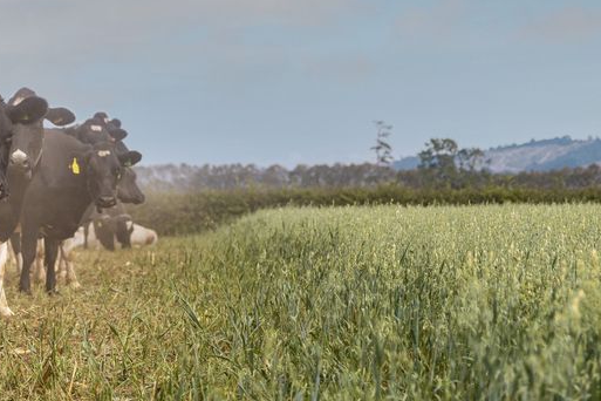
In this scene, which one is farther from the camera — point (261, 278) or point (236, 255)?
point (236, 255)

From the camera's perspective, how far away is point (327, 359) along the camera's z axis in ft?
23.0

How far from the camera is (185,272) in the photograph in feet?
52.9

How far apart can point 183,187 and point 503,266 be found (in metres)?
51.7

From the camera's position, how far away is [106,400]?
7974mm

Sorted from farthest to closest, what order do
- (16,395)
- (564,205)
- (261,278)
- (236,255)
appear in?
1. (564,205)
2. (236,255)
3. (261,278)
4. (16,395)

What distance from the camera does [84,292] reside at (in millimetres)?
16132

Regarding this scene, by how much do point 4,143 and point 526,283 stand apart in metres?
7.14

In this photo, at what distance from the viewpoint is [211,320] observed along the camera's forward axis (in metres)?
10.5

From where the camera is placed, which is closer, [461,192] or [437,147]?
[461,192]

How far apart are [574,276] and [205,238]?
20.5 meters

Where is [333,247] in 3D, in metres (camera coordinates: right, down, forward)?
(0.37, 0.54, 13.03)

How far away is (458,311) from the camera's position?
6092mm

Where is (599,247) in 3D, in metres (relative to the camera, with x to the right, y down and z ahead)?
(2.39, 0.38, 9.19)

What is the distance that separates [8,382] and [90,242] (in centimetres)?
2163

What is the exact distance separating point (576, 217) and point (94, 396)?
9.92 m

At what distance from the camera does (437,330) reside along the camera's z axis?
6303 mm

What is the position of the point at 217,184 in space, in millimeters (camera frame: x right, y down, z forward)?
(-4323, -825, 59355)

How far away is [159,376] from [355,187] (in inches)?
1218

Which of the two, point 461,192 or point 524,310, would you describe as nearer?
point 524,310

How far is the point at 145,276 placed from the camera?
17273 mm

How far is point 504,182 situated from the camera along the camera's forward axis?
142ft

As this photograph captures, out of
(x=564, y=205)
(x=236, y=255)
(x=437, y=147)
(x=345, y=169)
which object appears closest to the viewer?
(x=236, y=255)
